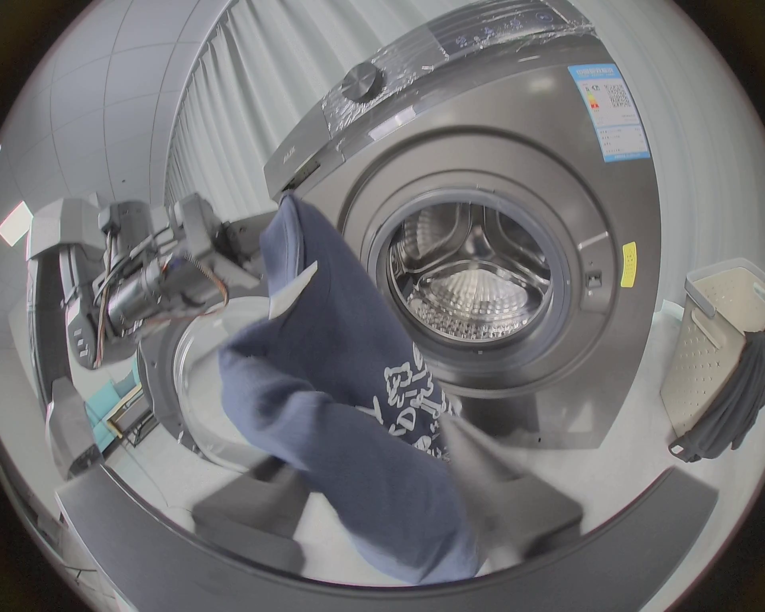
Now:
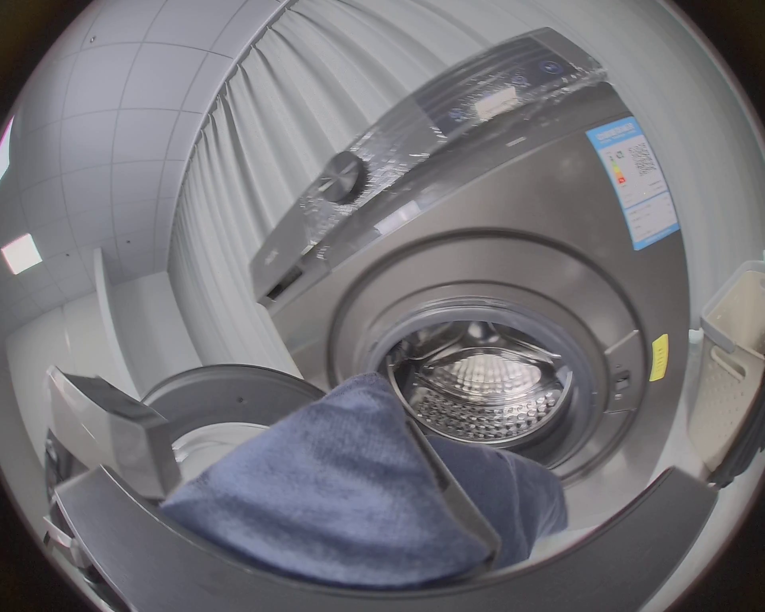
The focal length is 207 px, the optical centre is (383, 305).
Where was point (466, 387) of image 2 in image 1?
[459, 304]
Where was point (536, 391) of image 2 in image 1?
[522, 313]
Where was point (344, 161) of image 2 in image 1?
[365, 70]
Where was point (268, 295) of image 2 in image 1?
[283, 191]
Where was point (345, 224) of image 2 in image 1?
[361, 120]
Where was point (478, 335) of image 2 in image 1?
[473, 251]
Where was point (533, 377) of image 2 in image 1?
[521, 299]
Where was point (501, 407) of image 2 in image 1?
[489, 324]
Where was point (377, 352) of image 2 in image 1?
[381, 234]
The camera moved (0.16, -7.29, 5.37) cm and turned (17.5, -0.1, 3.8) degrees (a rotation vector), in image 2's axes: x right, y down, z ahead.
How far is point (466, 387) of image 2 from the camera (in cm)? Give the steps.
Same point in image 1: (459, 304)
Lens distortion: too large to triangulate
Depth by eye ≈ 54.2 cm
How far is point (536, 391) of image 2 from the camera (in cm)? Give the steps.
Same point in image 1: (522, 313)
Lens distortion: too large to triangulate
Depth by eye ≈ 44.8 cm
